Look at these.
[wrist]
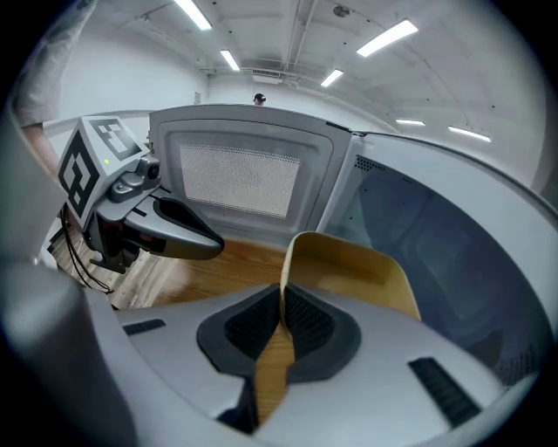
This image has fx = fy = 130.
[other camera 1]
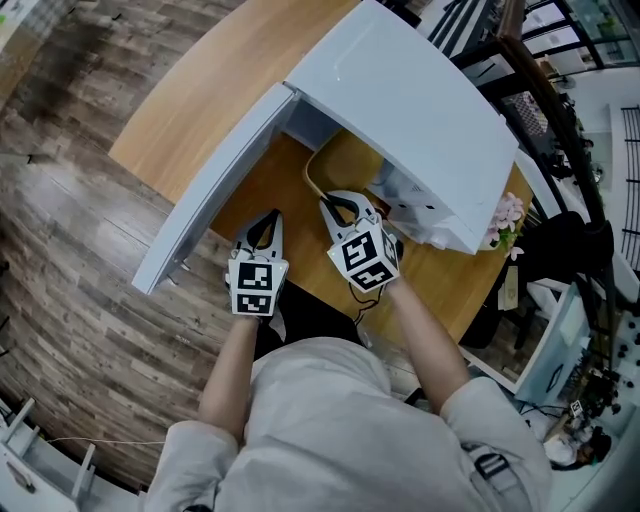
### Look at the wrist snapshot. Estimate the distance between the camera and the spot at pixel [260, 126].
about 153 mm

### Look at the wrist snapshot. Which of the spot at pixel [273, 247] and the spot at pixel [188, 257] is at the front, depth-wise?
the spot at pixel [188, 257]

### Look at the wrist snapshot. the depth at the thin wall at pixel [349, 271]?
about 154 mm

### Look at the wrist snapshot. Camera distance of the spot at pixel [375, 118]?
about 3612 mm

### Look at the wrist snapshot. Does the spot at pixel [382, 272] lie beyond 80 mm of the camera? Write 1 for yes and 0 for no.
1

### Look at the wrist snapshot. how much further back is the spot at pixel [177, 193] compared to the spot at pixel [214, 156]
about 38 mm

